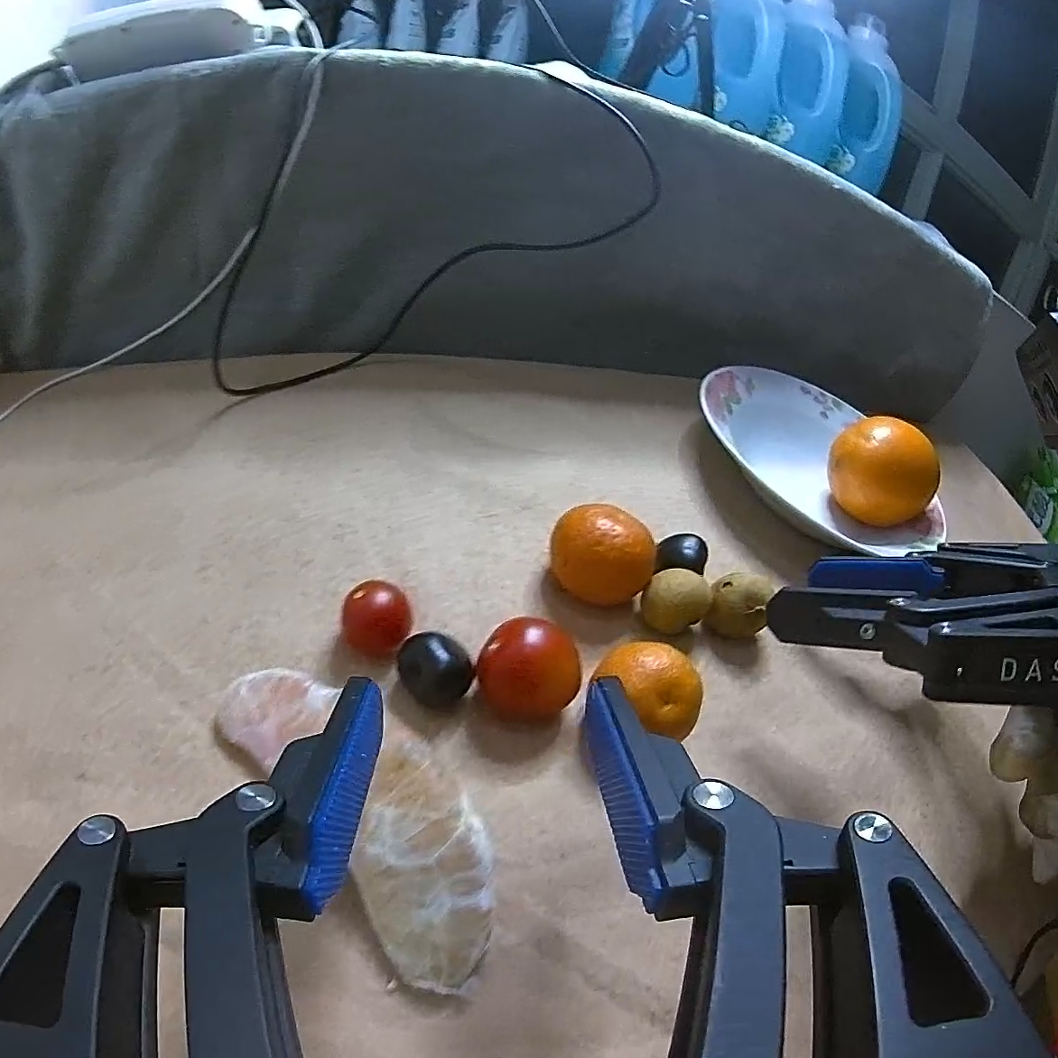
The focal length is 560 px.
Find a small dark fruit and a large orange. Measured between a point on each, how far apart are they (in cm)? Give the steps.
Small dark fruit: pixel (432, 666), depth ≈ 16.2 cm
Large orange: pixel (884, 471), depth ≈ 24.3 cm
Offset in the image plane ≈ 24.4 cm
Depth offset = 24.3 - 16.2 = 8.1 cm
Straight-line distance = √(offset in the image plane² + depth offset²) = √(24.4² + 8.1²) = 25.7 cm
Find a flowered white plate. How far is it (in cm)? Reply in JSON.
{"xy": [778, 426], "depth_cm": 32.7}
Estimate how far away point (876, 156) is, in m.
0.429
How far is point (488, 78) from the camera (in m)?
0.217
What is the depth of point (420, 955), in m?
0.105
